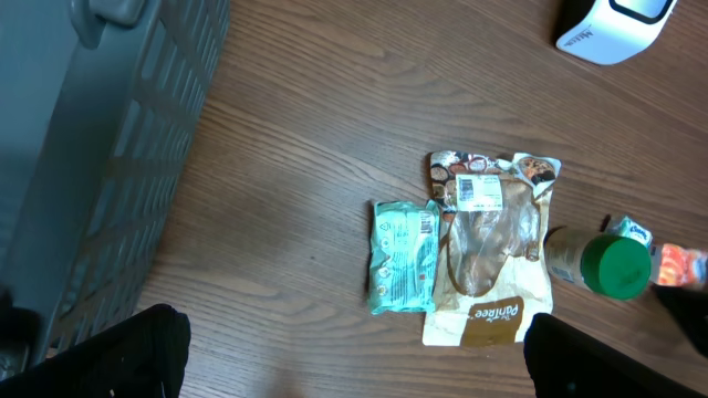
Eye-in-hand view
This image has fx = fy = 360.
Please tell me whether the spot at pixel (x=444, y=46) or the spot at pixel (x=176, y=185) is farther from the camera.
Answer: The spot at pixel (x=444, y=46) is the farther one.
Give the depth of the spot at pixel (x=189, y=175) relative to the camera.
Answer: It's about 14.1 inches away.
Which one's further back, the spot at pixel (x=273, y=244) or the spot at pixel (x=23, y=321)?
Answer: the spot at pixel (x=273, y=244)
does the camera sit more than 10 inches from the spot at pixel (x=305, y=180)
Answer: yes
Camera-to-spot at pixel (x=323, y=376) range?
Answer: Maybe 15.7 inches.
